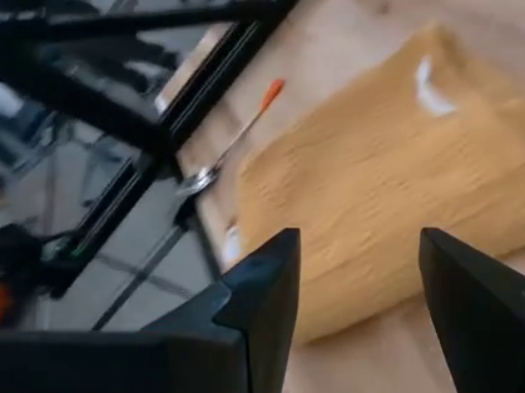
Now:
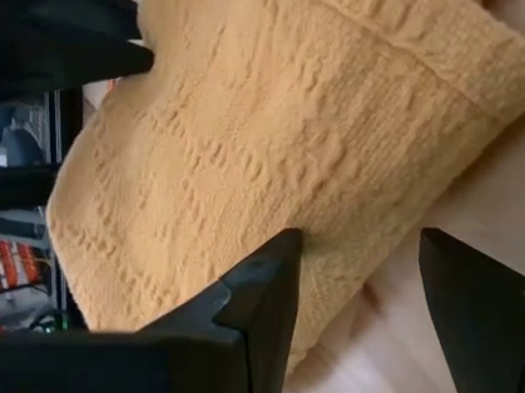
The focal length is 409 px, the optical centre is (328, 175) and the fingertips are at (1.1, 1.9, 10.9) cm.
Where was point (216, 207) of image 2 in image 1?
[390, 209]
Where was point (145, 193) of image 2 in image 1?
[327, 183]
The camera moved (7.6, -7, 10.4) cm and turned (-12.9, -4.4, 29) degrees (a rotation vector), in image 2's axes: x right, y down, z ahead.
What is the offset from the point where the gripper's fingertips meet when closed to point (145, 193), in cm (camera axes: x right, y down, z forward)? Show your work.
Match in image 1: (327, 183)
Lens distortion: small
Without the rotation = (327, 183) rotated by (12.9, 4.4, -29) degrees = (338, 85)
Parallax in x = 338 - 145 = 193 px
Pixels from centre = 338 - 328 = 10 px
Depth = (focal length * move right - pixels from centre * move ahead) / parallax = (409 * 7.6 - 10 * 10.4) / 193 = (3108.4 - 104) / 193 = 3004.4 / 193 = 15.6 cm
Right of the camera = (x - centre x) * depth / focal length = (145 - 328) * 15.6 / 409 = -7.0 cm
Down from the camera = (y - centre y) * depth / focal length = (193 - 175) * 15.6 / 409 = 0.7 cm
Offset = (right, down, depth) - fingertips = (-7.0, 0.7, 15.6) - (1.1, 1.9, 10.9) = (-8.1, -1.2, 4.7) cm
Between the fingers? no
